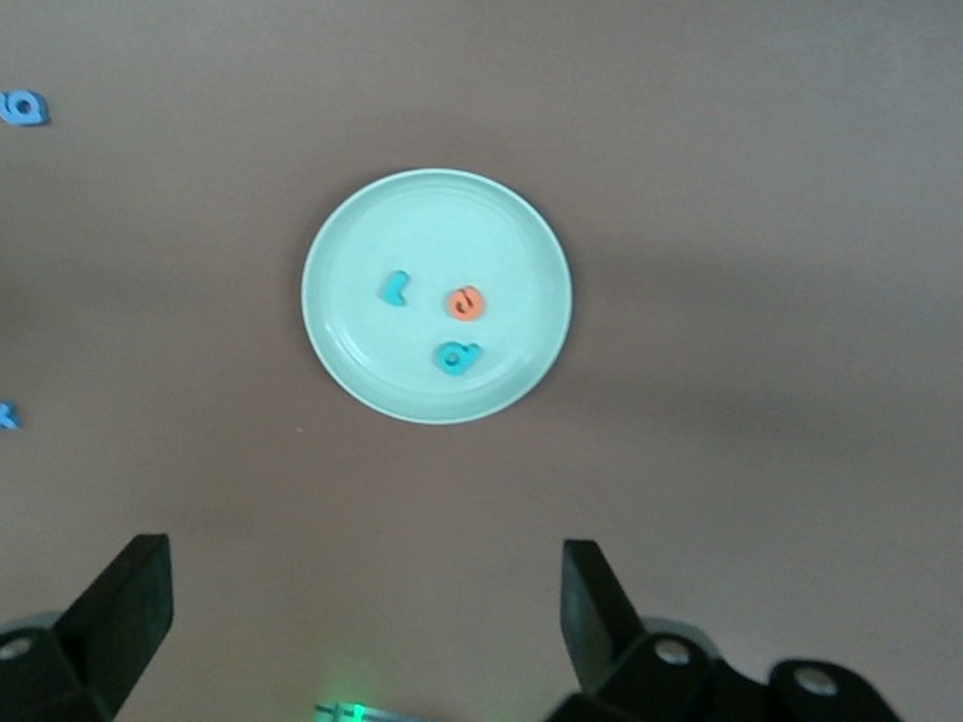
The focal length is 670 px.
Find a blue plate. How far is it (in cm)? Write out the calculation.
Position in the image: (422, 236)
Edge pixels: (303, 296), (570, 296)
Span in the image = 570 − 303 = 267 px
Real span ≈ 19.7 cm
Distance from the camera = focal length × real span ÷ span in the image = 670 × 19.7 ÷ 267 = 49.4 cm
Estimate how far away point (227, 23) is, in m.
0.467
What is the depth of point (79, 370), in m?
0.564
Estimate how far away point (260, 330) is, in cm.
54.0
